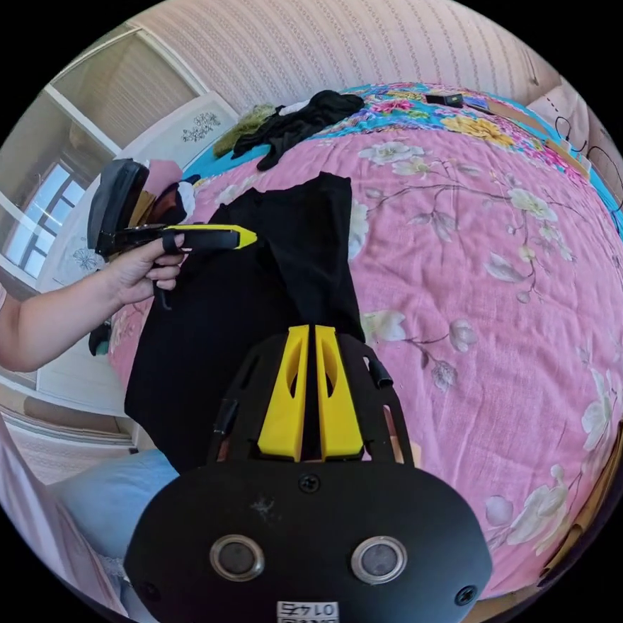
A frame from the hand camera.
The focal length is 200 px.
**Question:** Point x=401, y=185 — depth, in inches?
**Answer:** 10.9

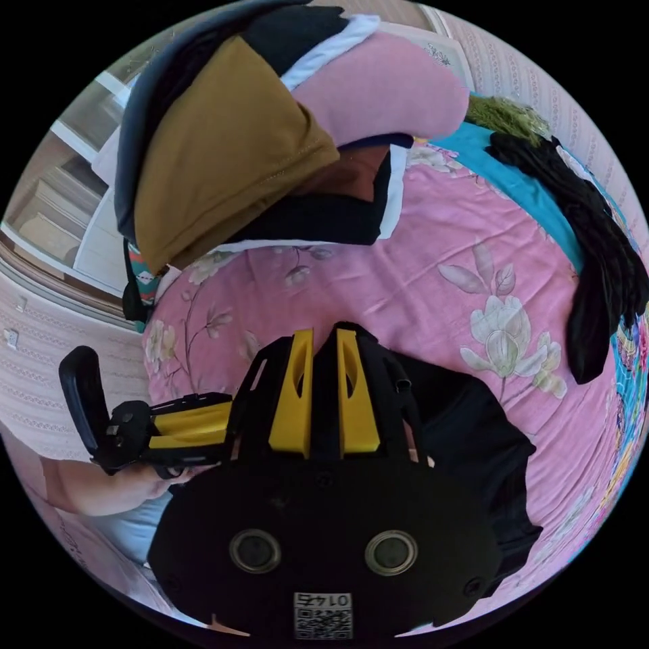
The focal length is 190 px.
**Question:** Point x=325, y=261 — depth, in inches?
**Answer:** 9.7

